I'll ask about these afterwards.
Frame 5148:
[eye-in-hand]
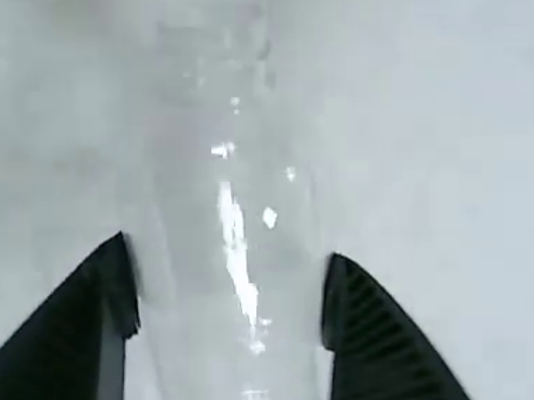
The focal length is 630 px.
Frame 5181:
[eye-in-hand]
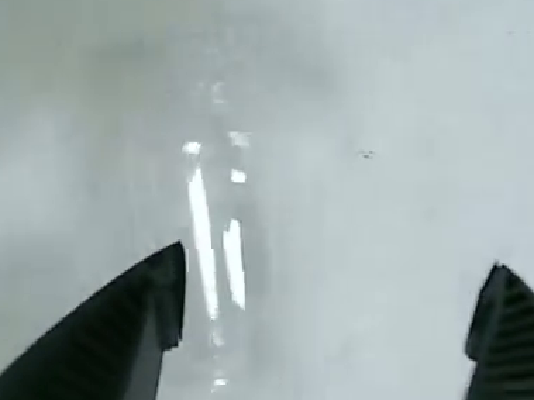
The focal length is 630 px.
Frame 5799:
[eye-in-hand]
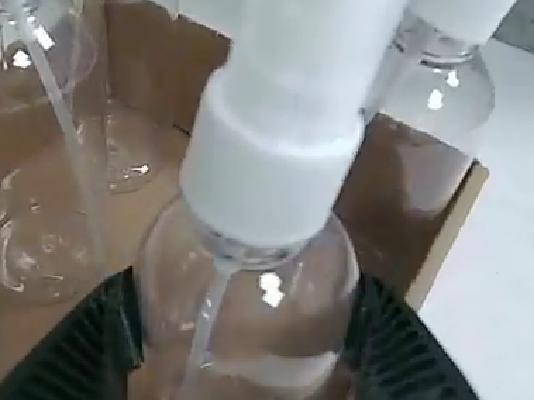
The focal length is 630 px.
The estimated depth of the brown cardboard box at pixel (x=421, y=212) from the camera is 0.197 m.
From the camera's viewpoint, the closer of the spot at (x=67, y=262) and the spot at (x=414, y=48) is the spot at (x=414, y=48).
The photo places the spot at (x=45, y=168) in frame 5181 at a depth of 0.157 m.
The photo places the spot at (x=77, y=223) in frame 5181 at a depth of 0.162 m.
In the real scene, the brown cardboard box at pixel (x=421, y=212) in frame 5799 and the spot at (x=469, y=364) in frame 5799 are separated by 0.062 m, point to point.
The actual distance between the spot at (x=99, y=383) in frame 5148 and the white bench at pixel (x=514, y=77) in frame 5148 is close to 0.126 m.
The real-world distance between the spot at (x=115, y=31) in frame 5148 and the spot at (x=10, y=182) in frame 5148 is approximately 0.051 m.
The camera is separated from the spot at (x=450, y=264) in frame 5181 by 0.179 m.
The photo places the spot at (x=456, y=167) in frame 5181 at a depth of 0.170 m.
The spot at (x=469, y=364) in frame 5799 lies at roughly 0.221 m from the camera.
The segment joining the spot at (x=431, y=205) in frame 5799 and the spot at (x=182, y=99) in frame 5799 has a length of 0.107 m.
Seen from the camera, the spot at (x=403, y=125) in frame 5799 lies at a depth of 0.170 m.
